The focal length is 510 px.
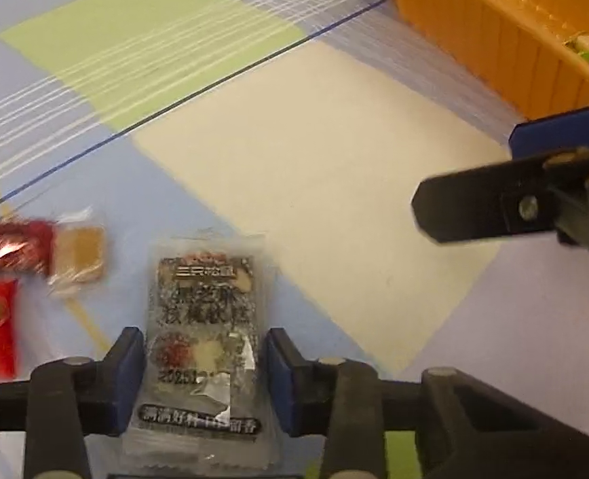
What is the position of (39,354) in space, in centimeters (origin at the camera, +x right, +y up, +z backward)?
(-9.0, -4.3, -16.3)

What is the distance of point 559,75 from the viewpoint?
221 millimetres

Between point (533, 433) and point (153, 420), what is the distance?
0.103 meters

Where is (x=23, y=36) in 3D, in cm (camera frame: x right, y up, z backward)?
(-18.9, 14.6, -30.3)

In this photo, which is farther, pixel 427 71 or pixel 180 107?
pixel 427 71

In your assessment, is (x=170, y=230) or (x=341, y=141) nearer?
(x=170, y=230)

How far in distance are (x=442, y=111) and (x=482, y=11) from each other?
62 millimetres

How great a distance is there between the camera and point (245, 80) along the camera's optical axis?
27.6cm

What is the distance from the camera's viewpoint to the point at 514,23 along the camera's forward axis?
0.733 feet

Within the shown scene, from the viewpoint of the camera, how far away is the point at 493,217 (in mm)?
124

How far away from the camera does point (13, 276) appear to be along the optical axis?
0.180 meters

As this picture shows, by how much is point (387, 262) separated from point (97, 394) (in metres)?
0.135

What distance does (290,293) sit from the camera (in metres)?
0.191

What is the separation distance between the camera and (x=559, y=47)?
20.8 centimetres

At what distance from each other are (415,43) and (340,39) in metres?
0.052

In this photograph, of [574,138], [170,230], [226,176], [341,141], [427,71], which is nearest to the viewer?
[574,138]

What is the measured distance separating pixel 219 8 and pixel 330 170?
176mm

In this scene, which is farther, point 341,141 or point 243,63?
point 243,63

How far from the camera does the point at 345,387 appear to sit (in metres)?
0.093

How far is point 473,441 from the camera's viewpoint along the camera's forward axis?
7.1cm

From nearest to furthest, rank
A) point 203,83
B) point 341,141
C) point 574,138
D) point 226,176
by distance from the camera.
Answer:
point 574,138, point 226,176, point 341,141, point 203,83

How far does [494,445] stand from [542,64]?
0.222 m

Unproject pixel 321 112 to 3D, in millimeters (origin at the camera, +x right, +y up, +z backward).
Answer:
(16, 66, -262)
